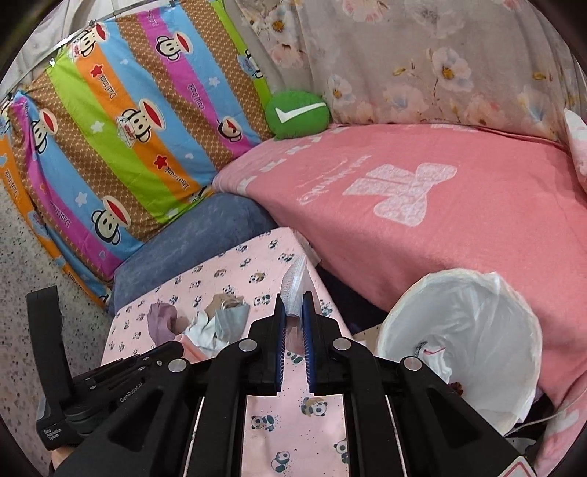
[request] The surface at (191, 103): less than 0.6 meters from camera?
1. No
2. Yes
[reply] 1
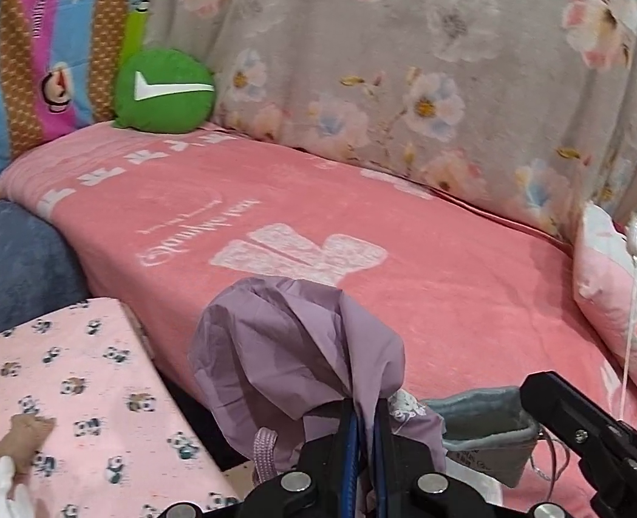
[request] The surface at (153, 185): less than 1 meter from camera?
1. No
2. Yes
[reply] 2
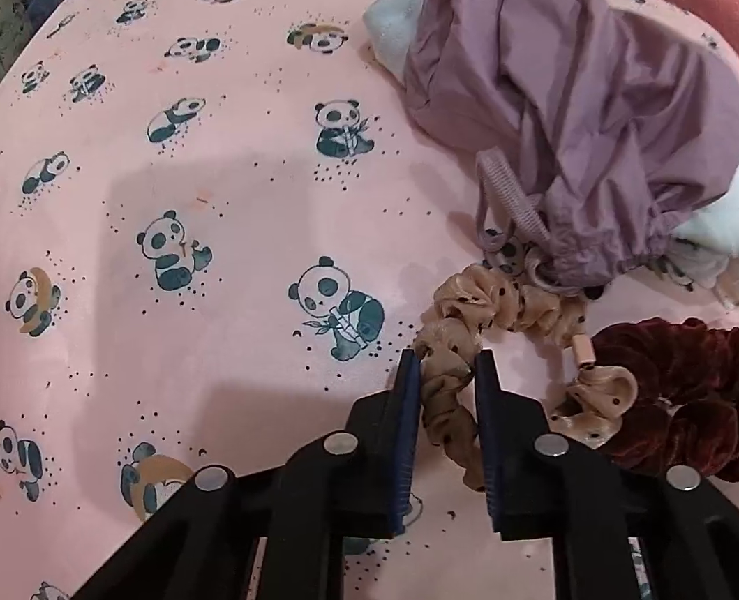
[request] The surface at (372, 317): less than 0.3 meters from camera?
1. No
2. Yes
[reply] 2
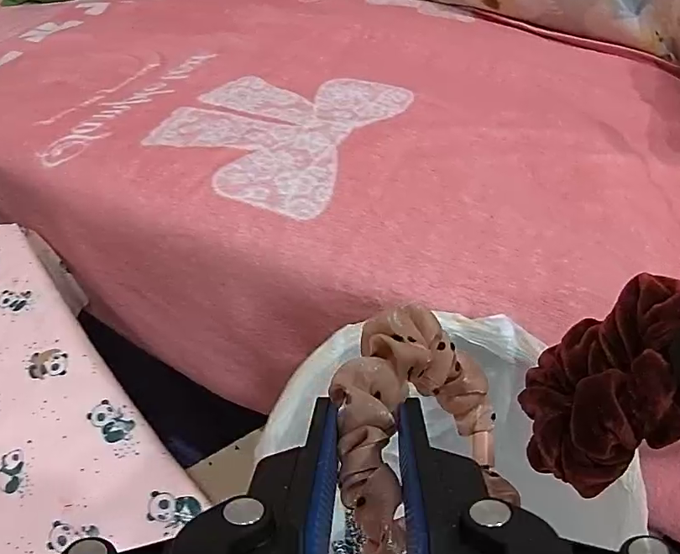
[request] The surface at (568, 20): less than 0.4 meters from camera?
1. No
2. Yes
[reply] 1
